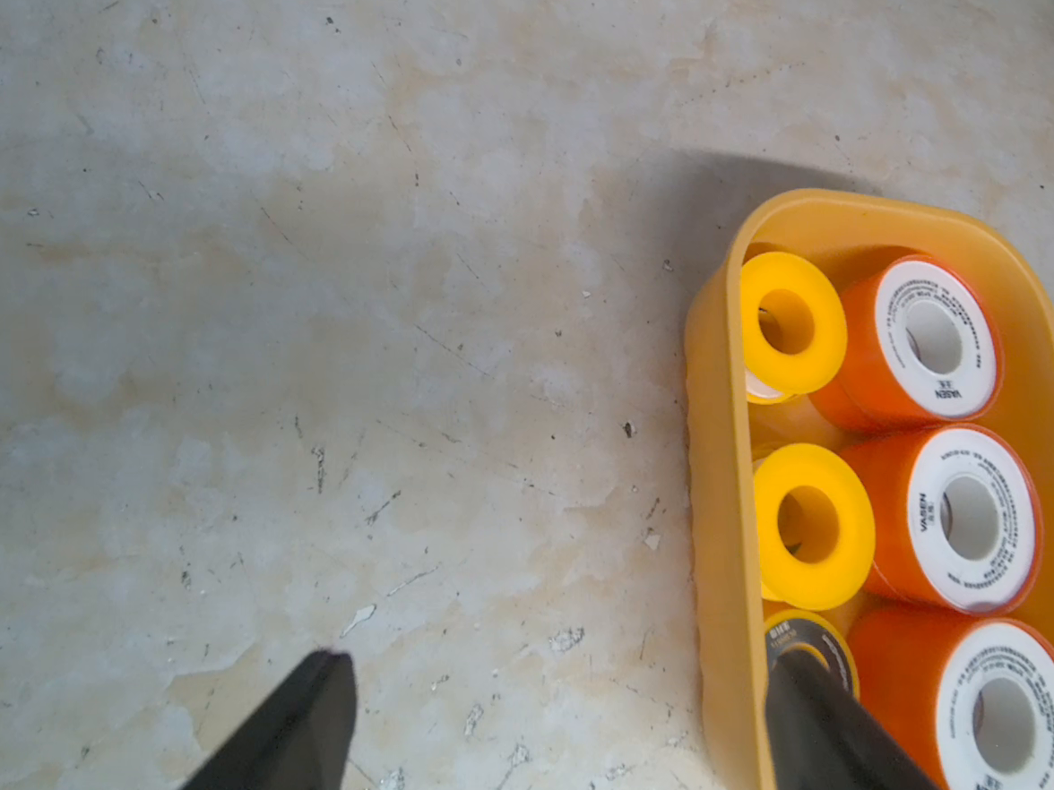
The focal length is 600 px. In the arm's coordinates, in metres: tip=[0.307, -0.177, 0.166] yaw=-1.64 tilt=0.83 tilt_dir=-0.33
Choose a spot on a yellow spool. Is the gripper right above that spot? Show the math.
Yellow spool: at (810, 498)
Spot straight below the gripper: (469, 605)
Gap right in the picture: about 0.133 m
Gap up in the picture: about 0.038 m
Picture right, in the arm's axes = (cos(yaw), sin(yaw)) = (cos(-1.64), sin(-1.64)) = (-0.069, -0.998)
Picture up, in the arm's axes = (-sin(yaw), cos(yaw)) = (0.998, -0.069)
Move = gap right * picture right + gap up * picture up = 0.133 * (-0.069, -0.998) + 0.038 * (0.998, -0.069) = (0.029, -0.135) m
Target = tip + move = (0.307, -0.177) + (0.029, -0.135) = (0.336, -0.312) m
Distance to move = sqrt(0.029^2 + (-0.135)^2) = 0.138 m
Lined up (within 0.02 m)? 0.138 >= 0.02, so no
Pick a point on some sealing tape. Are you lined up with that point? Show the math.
Sealing tape: at (966, 684)
Spot straight below the gripper: (469, 605)
Gap right in the picture: about 0.176 m
Gap up in the picture: about -0.025 m
Picture right, in the arm's axes = (cos(yaw), sin(yaw)) = (cos(-1.64), sin(-1.64)) = (-0.069, -0.998)
Picture up, in the arm's axes = (-sin(yaw), cos(yaw)) = (0.998, -0.069)
Move = gap right * picture right + gap up * picture up = 0.176 * (-0.069, -0.998) + (-0.025) * (0.998, -0.069) = (-0.037, -0.174) m
Target = tip + move = (0.307, -0.177) + (-0.037, -0.174) = (0.270, -0.351) m
Distance to move = sqrt((-0.037)^2 + (-0.174)^2) = 0.178 m
Lined up (within 0.02 m)? 0.178 >= 0.02, so no
